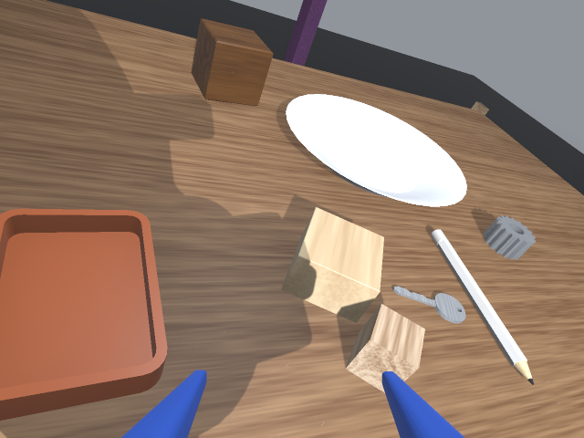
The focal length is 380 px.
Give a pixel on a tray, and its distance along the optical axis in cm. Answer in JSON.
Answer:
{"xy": [77, 308], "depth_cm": 17.3}

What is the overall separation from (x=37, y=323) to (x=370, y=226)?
22.8cm

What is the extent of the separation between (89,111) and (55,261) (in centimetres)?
15.7

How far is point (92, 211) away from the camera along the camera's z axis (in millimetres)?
202

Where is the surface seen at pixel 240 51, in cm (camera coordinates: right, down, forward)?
(-4.8, -15.7, 35.6)

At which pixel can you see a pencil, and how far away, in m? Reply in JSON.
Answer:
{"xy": [483, 306], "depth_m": 0.266}

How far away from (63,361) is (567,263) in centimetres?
42.6

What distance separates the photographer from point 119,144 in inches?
10.93

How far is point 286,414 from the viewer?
172 millimetres

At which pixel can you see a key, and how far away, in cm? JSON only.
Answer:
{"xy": [440, 304], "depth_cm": 25.9}

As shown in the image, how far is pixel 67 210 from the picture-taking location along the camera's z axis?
7.75 inches

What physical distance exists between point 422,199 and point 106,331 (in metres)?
0.27

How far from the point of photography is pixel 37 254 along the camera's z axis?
187 millimetres

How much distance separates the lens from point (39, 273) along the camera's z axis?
0.18 m

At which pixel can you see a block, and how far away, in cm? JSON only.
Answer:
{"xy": [386, 348], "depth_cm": 18.1}

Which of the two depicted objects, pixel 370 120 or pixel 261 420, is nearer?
pixel 261 420

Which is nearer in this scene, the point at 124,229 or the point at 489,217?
the point at 124,229

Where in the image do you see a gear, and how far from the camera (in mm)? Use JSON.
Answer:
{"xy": [507, 238], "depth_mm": 334}

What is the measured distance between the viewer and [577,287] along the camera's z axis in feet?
1.13

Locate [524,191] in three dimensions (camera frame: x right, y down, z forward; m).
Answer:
(0.296, -0.035, 0.482)

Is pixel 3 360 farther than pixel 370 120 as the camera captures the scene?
No

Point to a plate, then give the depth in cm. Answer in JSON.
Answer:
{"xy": [376, 151], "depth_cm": 41.2}

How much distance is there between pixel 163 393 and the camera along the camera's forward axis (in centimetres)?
16.1
